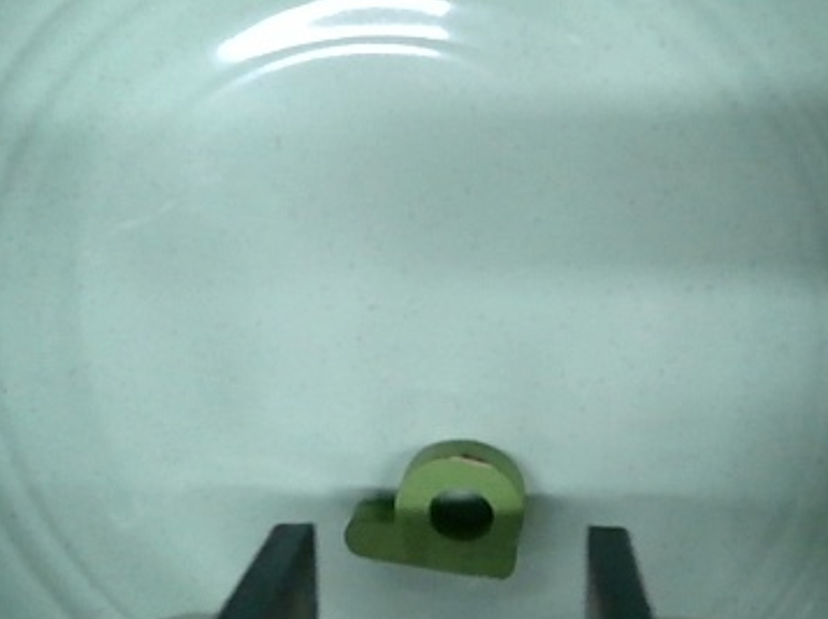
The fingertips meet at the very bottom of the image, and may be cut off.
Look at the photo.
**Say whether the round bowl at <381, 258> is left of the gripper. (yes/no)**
Yes

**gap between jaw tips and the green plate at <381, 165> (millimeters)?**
81 mm

